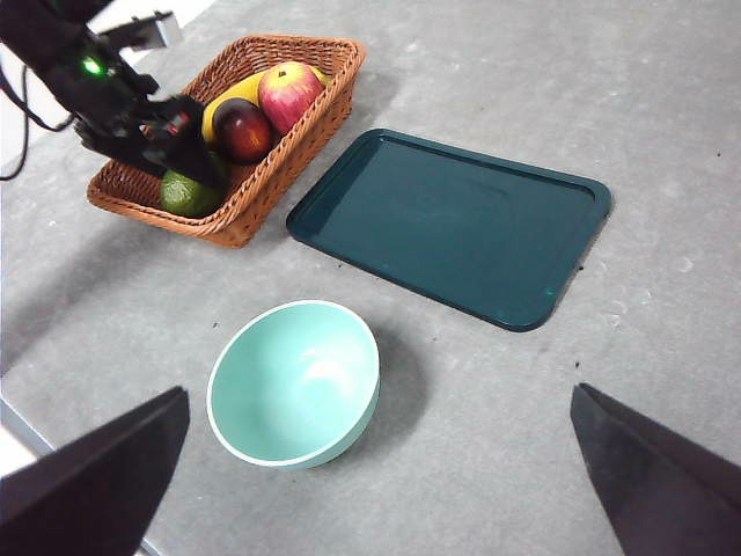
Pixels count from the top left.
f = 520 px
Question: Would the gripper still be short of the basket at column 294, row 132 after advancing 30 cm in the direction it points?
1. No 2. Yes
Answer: 2. Yes

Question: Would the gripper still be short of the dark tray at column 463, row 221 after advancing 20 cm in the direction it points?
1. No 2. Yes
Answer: 2. Yes

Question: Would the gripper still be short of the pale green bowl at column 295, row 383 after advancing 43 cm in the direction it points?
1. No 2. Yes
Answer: 1. No

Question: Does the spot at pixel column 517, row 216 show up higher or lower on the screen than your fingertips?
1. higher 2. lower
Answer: 1. higher

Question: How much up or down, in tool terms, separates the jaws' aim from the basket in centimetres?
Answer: up: 2 cm

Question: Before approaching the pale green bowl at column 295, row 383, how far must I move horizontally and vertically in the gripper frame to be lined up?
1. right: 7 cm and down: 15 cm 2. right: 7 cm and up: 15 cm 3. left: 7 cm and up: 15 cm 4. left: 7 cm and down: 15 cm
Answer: 4. left: 7 cm and down: 15 cm

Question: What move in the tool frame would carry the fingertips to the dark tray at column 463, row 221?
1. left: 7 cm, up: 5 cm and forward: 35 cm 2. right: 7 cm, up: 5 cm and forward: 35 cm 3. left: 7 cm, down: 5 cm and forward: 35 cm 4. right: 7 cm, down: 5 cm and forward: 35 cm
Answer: 4. right: 7 cm, down: 5 cm and forward: 35 cm

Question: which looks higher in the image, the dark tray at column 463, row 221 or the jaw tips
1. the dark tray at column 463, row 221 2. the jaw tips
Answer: 1. the dark tray at column 463, row 221

